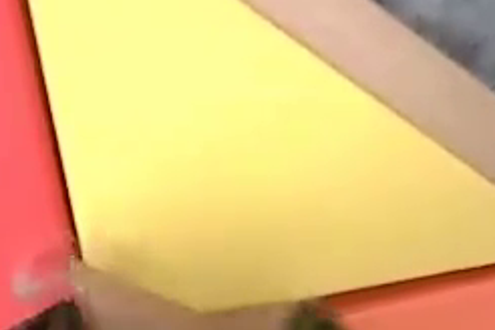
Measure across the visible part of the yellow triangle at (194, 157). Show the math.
Actual size ≈ 4.1 cm
Opposite edges: (113, 270), (285, 34)
Size in the image = sqrt((285 - 113)^2 + (270 - 34)^2) = 292 px
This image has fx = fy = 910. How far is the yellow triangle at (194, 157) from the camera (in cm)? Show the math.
Depth = focal length * actual size / size in the image = 910 * 4.1 / 292 = 12.8 cm
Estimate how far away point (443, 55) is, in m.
0.125
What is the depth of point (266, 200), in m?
0.129
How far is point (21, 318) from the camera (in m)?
0.133
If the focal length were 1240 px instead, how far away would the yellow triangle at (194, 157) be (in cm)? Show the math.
Depth = focal length * actual size / size in the image = 1240 * 4.1 / 292 = 17.4 cm
